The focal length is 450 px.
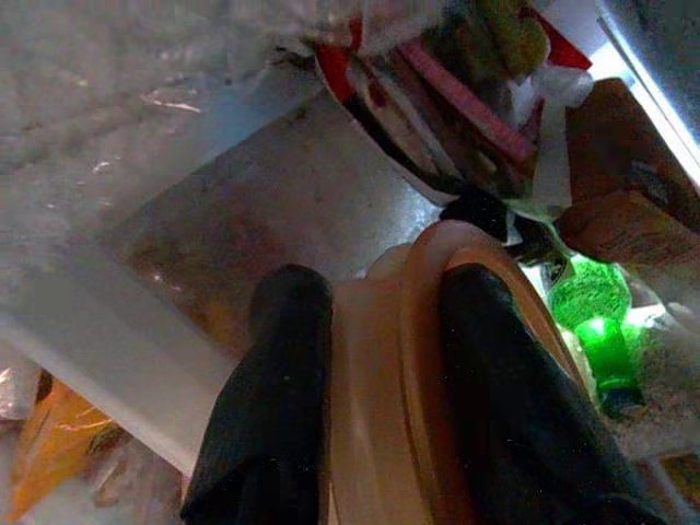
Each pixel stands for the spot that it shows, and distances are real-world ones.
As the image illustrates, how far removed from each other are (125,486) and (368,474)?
0.850 ft

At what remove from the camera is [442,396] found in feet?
0.248

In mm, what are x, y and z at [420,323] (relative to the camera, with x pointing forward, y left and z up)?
(82, -12, -11)

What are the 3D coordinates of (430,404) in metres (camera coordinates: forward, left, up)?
(0.073, -0.013, -0.023)

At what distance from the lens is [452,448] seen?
71 mm

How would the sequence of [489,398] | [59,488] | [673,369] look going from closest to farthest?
[489,398] → [59,488] → [673,369]

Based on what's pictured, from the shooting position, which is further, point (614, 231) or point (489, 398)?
point (614, 231)

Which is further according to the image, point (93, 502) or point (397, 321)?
point (93, 502)

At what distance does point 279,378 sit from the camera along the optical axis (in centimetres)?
6.4

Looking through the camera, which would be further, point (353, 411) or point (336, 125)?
point (336, 125)

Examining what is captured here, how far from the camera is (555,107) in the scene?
340mm

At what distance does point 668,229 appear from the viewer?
27.4 centimetres

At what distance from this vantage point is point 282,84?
0.264m

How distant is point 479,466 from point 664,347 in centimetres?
35.5

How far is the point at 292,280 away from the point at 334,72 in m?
0.228

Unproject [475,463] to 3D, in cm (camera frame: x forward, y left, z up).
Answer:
(6.6, -1.8, -3.0)

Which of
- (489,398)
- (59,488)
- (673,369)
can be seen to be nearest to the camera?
(489,398)

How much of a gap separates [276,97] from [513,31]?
0.169 metres

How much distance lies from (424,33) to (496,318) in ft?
0.851

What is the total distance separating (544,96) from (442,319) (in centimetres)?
31.7

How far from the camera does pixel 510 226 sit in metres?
0.315

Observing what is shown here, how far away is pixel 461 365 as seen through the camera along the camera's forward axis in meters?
0.075

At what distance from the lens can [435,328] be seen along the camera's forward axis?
8.5 centimetres
